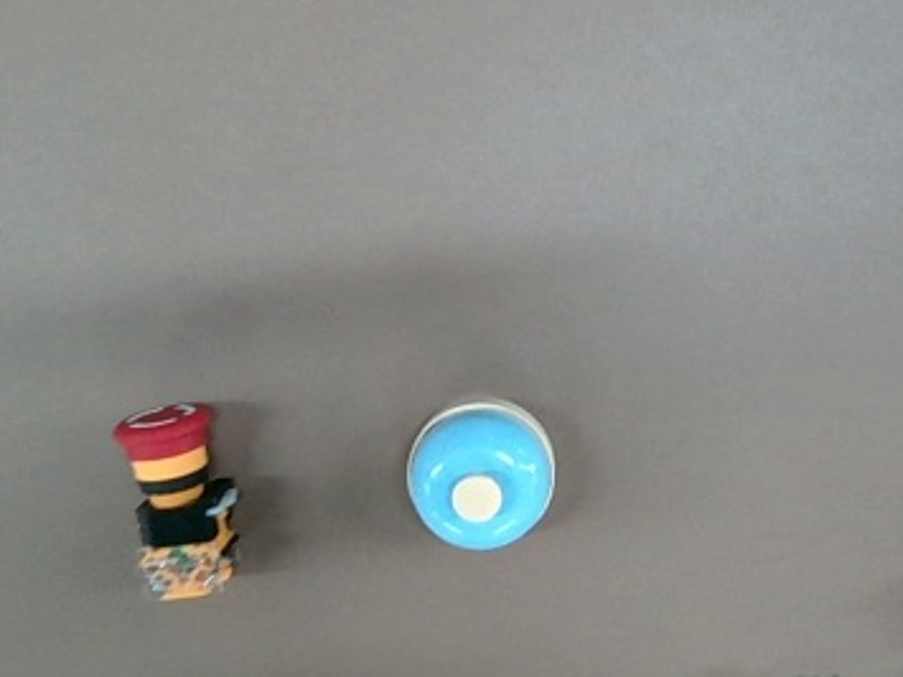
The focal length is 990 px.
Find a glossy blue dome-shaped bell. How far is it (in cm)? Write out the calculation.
Pixel: (482, 456)
Opposite edges: (480, 400), (480, 548)
Size in pixels = 548 - 400 = 148 px
True size ≈ 6.2 cm
Depth = focal length × true size / size in pixels = 990 × 6.2 / 148 = 41.5 cm
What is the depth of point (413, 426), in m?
0.432
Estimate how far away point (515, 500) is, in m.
0.402
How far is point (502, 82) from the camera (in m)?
0.411
